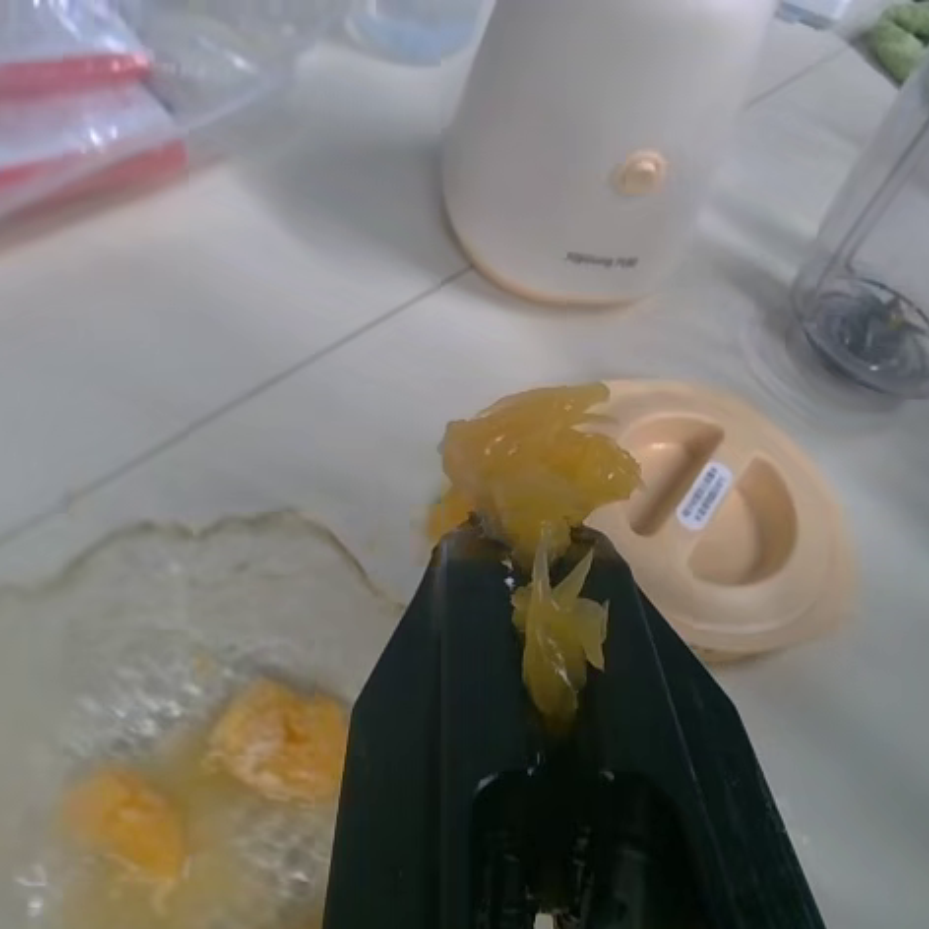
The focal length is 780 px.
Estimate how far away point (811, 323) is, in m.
0.41
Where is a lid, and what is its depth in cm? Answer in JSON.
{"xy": [731, 536], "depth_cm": 31.5}
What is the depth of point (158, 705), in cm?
23.5
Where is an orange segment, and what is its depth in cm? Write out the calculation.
Location: (276, 739)
Edge pixels: (265, 795), (295, 693)
Span in the image = √((295 - 265)² + (795 - 693)²) = 106 px
Actual span ≈ 3.1 cm
Depth = focal length × actual span / span in the image = 780 × 3.1 / 106 = 22.8 cm
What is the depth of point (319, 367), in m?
0.34
